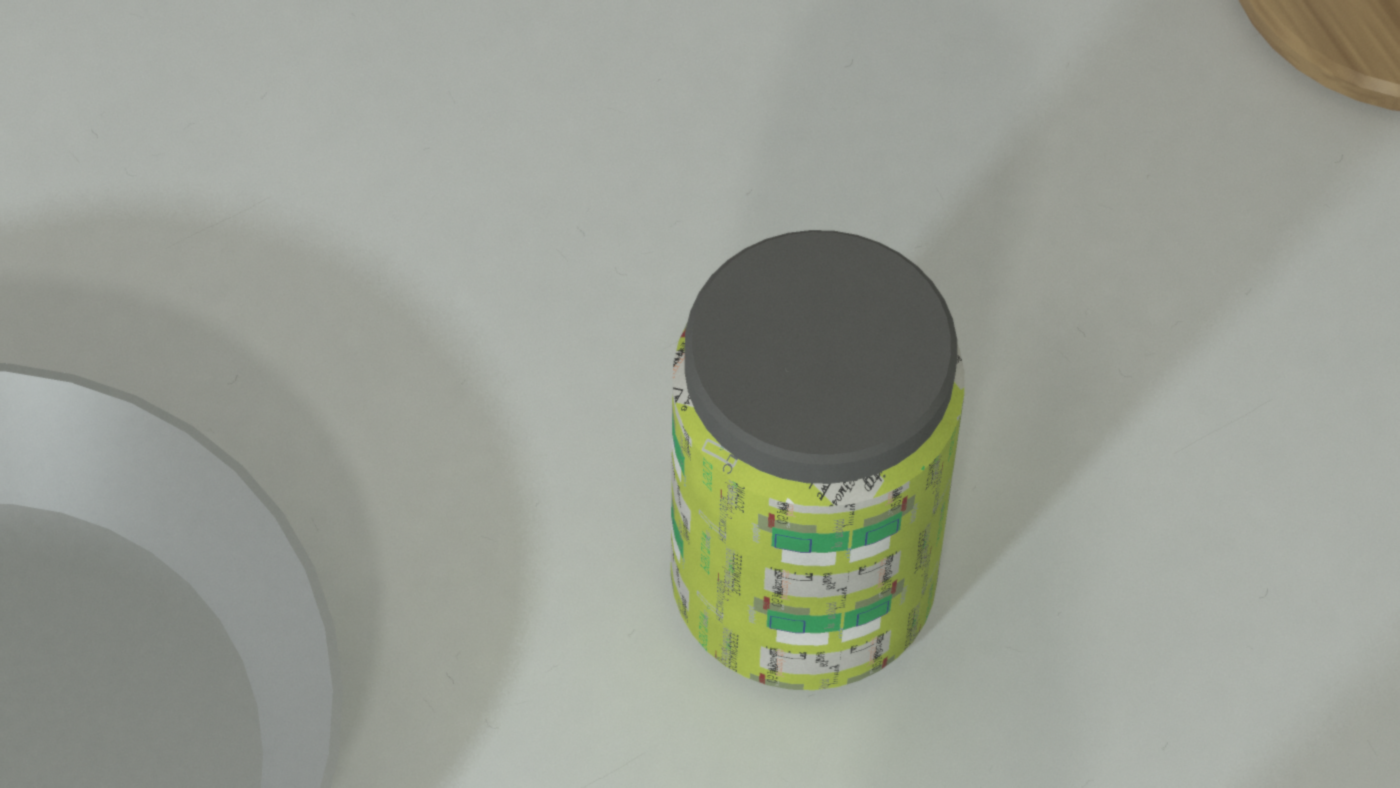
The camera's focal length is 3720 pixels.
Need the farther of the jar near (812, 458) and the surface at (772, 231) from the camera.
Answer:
the surface at (772, 231)
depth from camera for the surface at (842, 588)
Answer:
107.4 cm
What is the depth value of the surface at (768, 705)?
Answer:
113.5 cm
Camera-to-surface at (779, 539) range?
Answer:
104.9 cm
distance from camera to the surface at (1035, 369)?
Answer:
119.6 cm
